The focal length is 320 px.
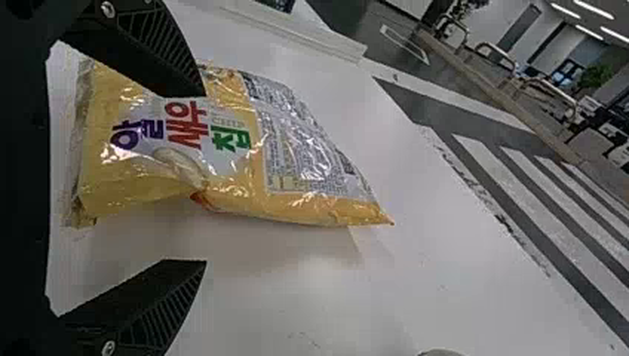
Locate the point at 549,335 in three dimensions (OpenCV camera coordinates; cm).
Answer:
(24.5, 17.0, 34.0)

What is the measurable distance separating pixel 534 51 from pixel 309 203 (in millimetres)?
15411

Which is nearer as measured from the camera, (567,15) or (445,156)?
(445,156)

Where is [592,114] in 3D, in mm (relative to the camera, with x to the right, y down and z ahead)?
(6119, -1383, 7157)

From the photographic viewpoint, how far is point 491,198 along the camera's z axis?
2.598 metres

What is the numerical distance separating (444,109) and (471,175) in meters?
1.516

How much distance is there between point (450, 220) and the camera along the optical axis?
41.8 centimetres

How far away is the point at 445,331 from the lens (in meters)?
0.276

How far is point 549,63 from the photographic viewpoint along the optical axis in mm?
12176

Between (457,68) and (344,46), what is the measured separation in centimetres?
703.0

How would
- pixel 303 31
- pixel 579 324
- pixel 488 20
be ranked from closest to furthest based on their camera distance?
pixel 579 324
pixel 303 31
pixel 488 20

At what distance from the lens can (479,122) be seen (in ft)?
14.136

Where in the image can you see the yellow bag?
(297,159)

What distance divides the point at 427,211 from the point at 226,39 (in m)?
0.411

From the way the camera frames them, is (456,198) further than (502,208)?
No

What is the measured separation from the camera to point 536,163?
4.112 m

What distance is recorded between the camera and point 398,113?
0.634 m

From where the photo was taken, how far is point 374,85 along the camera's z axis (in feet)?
2.295
